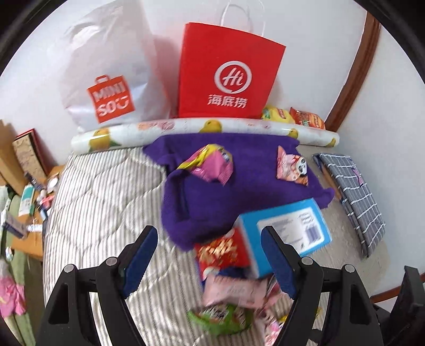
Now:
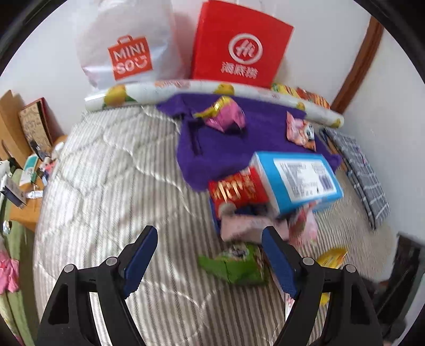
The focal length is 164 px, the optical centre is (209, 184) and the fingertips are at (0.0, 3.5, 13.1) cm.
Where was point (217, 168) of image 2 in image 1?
[203, 226]
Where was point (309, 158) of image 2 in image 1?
[297, 207]
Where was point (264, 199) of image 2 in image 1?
[246, 263]
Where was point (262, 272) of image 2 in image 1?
[243, 322]
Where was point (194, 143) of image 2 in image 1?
[179, 200]
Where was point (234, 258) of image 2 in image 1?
[215, 318]
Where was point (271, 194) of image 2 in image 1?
[252, 259]
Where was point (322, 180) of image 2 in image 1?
[308, 232]
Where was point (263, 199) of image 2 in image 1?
[244, 263]
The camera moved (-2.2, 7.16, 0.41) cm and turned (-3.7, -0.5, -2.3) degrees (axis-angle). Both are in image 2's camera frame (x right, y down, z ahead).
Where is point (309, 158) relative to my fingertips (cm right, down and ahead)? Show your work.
Match in image 1: (297, 207)
Lens distortion: too large to triangulate
Estimated depth ≈ 22.9 cm
Right of the camera ≈ 16.2 cm
Down from the camera ≈ -4.3 cm
From the fingertips = (right, down, depth) - fingertips = (16.2, -4.3, 22.9) - (0.0, 3.5, 13.1) = (16.2, -7.8, 9.8) cm
Is that point where the fingertips would close? no
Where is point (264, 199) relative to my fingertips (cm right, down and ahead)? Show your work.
Match in image 1: (246, 263)
Lens distortion: too large to triangulate
Estimated depth ≈ 18.9 cm
Right of the camera ≈ 6.7 cm
Down from the camera ≈ 1.7 cm
From the fingertips = (right, down, depth) - fingertips = (6.7, 1.7, 18.9) - (0.0, 3.5, 13.1) = (6.7, -1.8, 5.8) cm
Is that point where the fingertips would close? no
